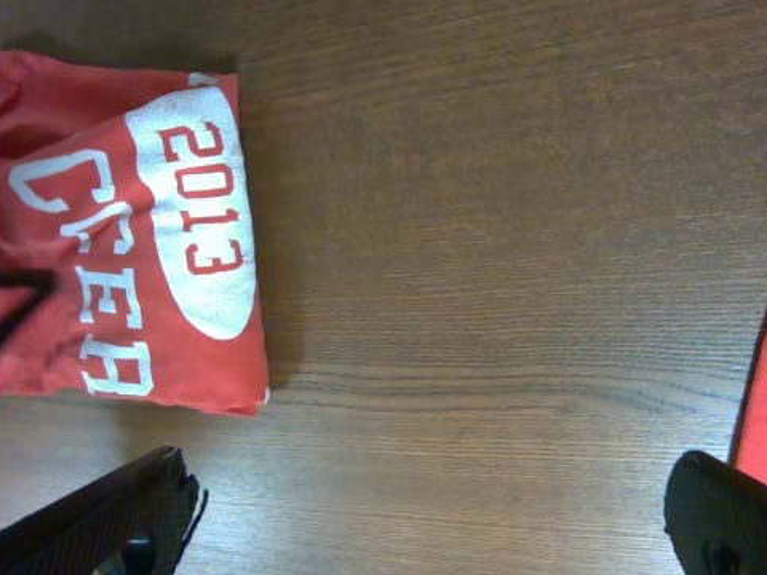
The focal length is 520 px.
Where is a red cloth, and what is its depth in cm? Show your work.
Location: (90, 190)
Opposite edges: (84, 389), (112, 71)
Apparent size = √((112 - 84)² + (389 - 71)²) = 319 px
Real size ≈ 18.8 cm
Distance from the camera = focal length · real size / apparent size = 520 · 18.8 / 319 = 30.6 cm
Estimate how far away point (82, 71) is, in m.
0.299
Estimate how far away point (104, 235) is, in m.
0.289
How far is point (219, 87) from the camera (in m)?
0.277
